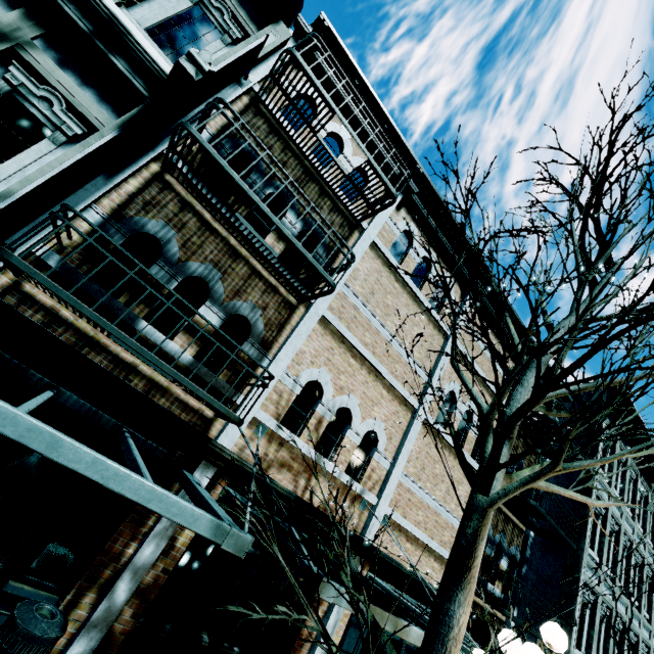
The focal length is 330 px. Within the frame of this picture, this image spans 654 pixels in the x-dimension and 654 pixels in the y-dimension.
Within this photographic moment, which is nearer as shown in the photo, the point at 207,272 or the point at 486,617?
the point at 486,617

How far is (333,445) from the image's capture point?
713 cm

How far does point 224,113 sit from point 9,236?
3.20 m

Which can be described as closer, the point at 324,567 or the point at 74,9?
the point at 324,567

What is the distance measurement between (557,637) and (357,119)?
9714 mm

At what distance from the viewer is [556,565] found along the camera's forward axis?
445 inches

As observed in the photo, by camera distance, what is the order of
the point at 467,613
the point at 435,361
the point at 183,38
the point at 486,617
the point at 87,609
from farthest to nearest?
the point at 435,361, the point at 183,38, the point at 87,609, the point at 486,617, the point at 467,613

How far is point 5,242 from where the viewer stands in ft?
13.7

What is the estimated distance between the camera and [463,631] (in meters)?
2.77

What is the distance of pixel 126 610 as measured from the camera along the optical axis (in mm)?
4641

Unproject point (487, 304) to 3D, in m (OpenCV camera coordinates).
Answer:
(5.25, -0.75, 10.66)

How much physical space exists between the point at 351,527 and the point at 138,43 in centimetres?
934

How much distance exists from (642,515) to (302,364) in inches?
772

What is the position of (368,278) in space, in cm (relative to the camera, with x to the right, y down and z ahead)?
(101, -118, 797)

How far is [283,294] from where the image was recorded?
21.6 feet

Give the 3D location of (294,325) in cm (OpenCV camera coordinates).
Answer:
(-66, -3, 666)

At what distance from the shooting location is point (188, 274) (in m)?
5.55

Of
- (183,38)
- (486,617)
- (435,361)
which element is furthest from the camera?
(435,361)

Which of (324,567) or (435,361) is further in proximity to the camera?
(435,361)

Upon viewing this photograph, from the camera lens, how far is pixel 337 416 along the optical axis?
7270 millimetres

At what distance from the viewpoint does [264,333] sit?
6.26 m

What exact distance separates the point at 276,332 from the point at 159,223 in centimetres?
272

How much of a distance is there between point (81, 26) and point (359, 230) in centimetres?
571
